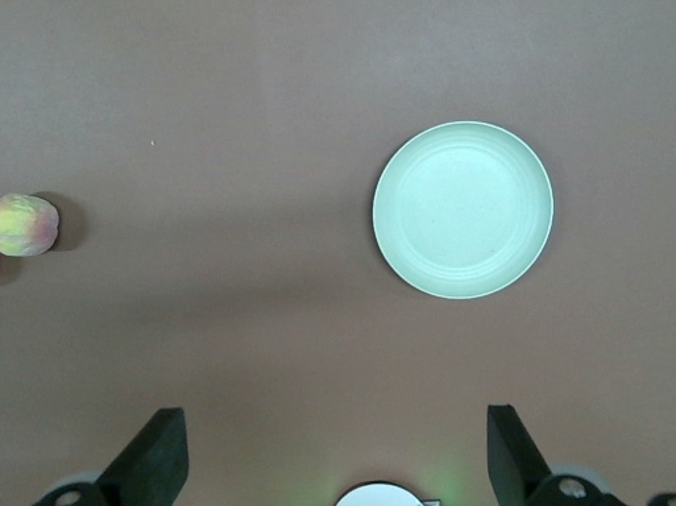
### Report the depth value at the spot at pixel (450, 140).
about 61.6 cm

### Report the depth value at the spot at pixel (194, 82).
about 62.6 cm

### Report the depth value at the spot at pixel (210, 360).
about 72.2 cm

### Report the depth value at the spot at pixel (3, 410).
about 76.3 cm

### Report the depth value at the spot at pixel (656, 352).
about 67.7 cm

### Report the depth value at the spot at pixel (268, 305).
about 69.5 cm

